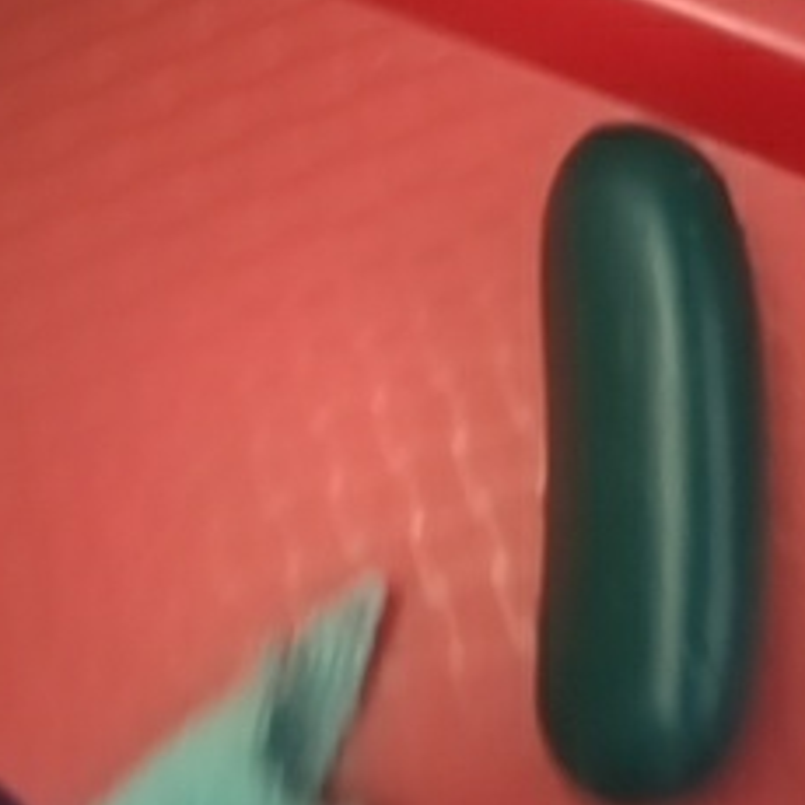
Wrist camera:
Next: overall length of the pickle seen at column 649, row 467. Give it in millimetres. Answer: about 75 mm
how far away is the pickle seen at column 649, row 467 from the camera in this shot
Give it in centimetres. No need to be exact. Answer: about 13 cm
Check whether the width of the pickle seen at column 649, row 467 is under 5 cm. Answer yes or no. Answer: yes
